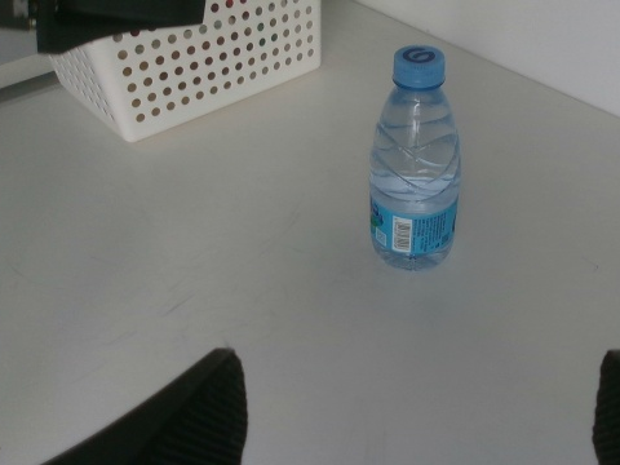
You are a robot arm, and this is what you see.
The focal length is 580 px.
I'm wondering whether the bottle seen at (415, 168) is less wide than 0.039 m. nope
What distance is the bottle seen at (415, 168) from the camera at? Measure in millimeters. 390 mm from the camera.
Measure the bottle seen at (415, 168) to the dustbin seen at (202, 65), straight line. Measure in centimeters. Around 29.0 cm, point to point.
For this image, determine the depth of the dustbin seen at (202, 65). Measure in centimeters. About 56.5 cm from the camera.
